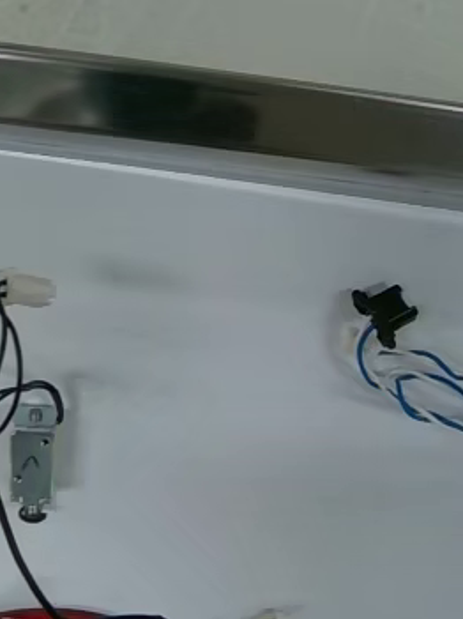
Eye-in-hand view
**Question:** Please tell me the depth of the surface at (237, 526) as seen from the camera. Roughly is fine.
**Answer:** 18 centimeters

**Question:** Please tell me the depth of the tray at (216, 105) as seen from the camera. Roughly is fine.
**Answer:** 12 centimeters

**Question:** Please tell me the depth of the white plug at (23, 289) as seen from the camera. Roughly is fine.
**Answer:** 15 centimeters

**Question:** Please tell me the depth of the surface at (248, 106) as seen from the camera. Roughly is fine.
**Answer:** 12 centimeters

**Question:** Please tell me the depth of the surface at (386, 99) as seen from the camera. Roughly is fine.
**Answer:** 12 centimeters

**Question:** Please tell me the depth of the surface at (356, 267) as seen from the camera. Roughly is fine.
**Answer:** 16 centimeters

